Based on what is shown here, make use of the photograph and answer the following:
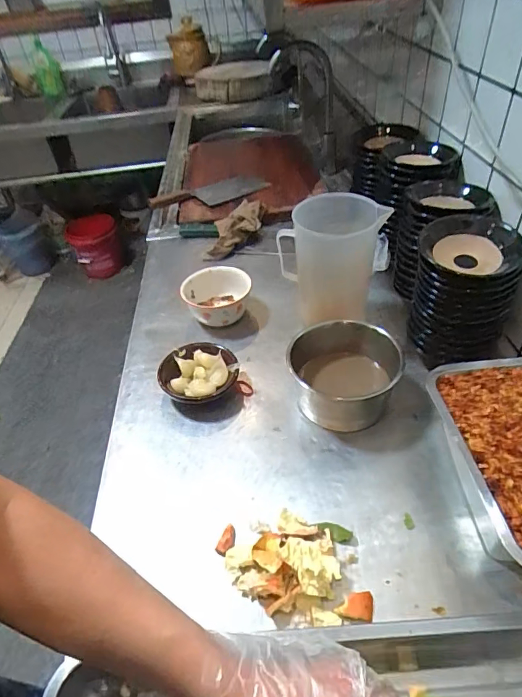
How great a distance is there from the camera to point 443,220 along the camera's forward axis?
2.003ft

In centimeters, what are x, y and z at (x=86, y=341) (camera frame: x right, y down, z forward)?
(-87.2, -3.5, 219.9)

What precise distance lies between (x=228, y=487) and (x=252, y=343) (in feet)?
0.923

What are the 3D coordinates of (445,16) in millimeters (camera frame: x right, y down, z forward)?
(331, -595, 787)

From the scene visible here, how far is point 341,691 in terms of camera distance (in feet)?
0.938

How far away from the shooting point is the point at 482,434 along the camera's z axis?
468mm

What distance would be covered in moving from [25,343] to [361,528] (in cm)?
209.1

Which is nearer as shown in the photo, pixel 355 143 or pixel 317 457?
pixel 317 457

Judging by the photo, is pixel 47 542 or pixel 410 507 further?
pixel 410 507

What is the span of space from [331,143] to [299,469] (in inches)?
50.18

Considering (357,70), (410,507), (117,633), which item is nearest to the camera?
(117,633)

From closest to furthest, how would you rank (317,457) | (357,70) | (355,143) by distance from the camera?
(317,457) → (355,143) → (357,70)

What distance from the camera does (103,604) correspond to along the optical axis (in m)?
0.291

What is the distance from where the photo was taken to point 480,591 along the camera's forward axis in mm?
448

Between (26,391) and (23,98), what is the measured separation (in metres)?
1.367

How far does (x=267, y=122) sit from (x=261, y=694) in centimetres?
198.5

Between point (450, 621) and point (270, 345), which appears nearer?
point (450, 621)

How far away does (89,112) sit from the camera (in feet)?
6.667

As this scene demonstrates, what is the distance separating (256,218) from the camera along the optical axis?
1016 mm

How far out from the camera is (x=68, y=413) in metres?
2.029

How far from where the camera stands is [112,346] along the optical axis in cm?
215.3

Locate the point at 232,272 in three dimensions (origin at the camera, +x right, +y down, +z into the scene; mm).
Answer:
(-52, -139, 809)

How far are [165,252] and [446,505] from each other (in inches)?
31.40
